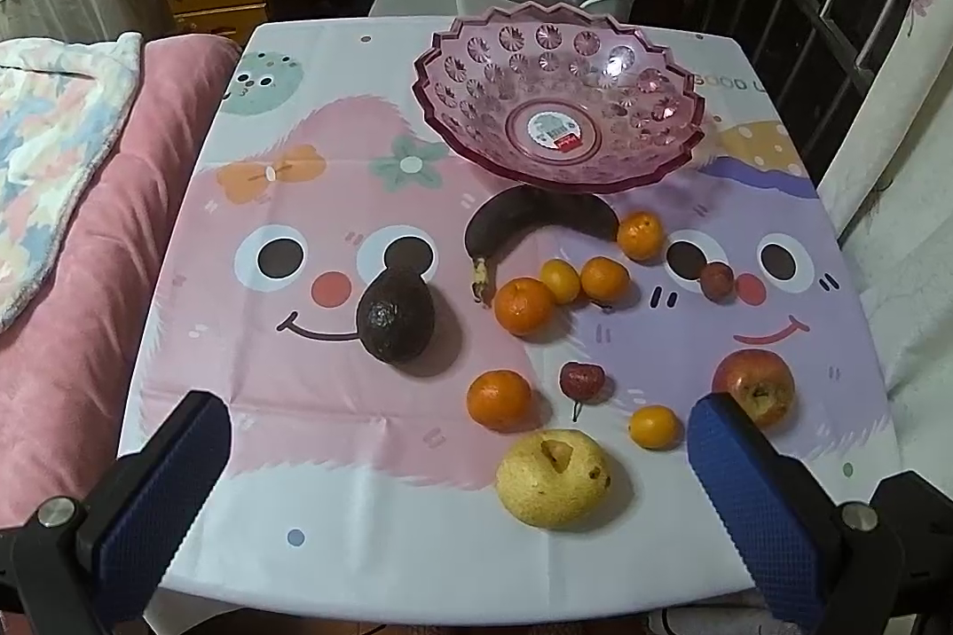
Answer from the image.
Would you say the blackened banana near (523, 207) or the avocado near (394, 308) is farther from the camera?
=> the blackened banana
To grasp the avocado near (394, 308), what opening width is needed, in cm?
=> about 5.5 cm
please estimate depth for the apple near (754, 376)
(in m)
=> about 0.337 m
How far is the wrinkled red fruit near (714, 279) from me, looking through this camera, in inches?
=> about 16.4 in
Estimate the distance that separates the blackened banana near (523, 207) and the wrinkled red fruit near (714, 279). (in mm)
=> about 174 mm
